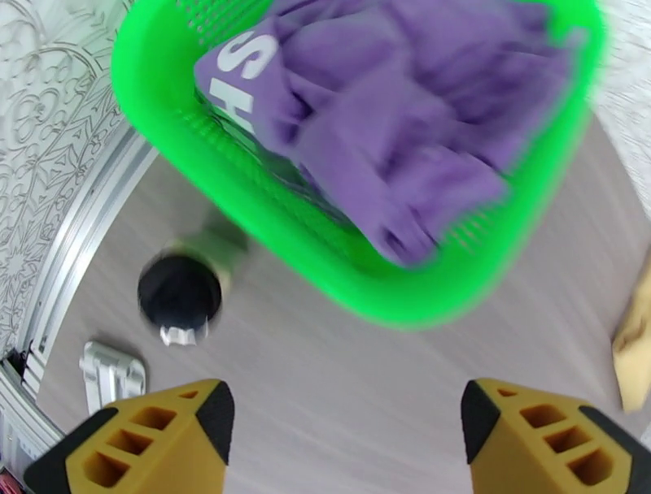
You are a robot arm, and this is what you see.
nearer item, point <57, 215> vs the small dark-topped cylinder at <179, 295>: small dark-topped cylinder at <179, 295>
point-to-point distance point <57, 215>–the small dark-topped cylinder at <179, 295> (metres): 0.186
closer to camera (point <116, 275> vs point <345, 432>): point <116, 275>
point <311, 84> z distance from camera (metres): 0.155
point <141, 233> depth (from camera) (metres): 0.232
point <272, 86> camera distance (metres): 0.152
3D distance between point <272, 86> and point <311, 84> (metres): 0.019
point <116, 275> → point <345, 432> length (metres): 0.241
